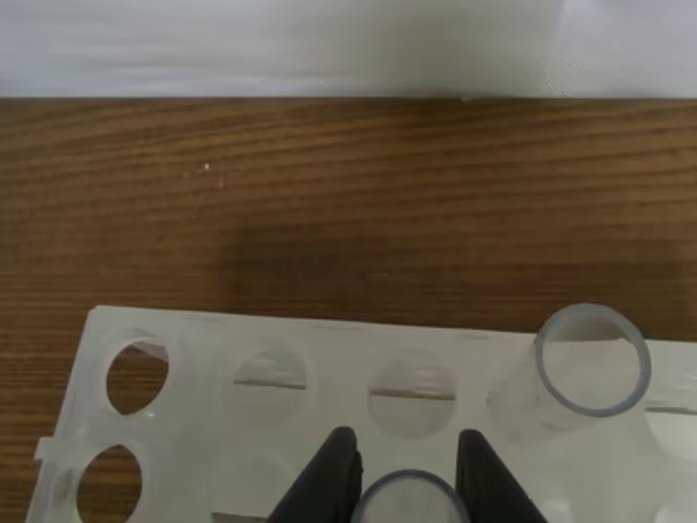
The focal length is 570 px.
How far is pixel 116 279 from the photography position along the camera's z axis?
24.8cm

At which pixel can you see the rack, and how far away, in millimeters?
[206, 397], 133 millimeters

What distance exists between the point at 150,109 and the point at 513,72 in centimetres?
16.9

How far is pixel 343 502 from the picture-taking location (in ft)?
0.268

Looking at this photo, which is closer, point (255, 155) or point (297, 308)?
point (297, 308)

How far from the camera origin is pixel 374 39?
22.8 centimetres

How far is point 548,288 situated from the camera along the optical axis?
218 mm

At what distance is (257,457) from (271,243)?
0.421 feet

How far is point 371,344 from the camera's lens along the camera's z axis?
0.133 metres

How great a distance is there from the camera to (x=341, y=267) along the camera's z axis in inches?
9.21

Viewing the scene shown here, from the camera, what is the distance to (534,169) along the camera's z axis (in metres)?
0.237

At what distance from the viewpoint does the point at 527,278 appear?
22.0cm

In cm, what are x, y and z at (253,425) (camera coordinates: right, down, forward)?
(-2.0, 3.6, 12.8)

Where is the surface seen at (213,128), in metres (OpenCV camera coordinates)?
(-0.062, -0.061, 0.269)

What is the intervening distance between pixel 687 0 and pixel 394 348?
17.2 centimetres

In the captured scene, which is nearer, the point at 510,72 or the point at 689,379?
the point at 689,379

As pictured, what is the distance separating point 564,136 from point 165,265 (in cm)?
18.0

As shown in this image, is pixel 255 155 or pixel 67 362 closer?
pixel 67 362
